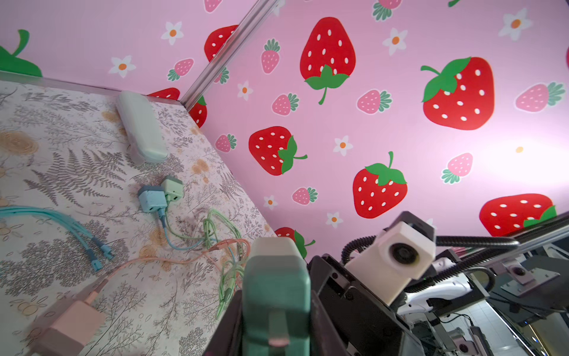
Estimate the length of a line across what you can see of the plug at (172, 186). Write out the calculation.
Actual span ≈ 5.9 cm
Edges: (168, 175), (178, 200)
Span in pixels = sqrt((178 - 168)^2 + (200 - 175)^2) = 27 px
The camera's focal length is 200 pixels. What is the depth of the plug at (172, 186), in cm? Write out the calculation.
Depth = focal length * actual span / span in pixels = 200 * 5.9 / 27 = 43.7 cm
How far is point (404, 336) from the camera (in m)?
0.170
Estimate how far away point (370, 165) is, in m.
0.670
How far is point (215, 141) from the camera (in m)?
0.801
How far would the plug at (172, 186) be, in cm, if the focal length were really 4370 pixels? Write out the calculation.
Depth = focal length * actual span / span in pixels = 4370 * 5.9 / 27 = 954.9 cm
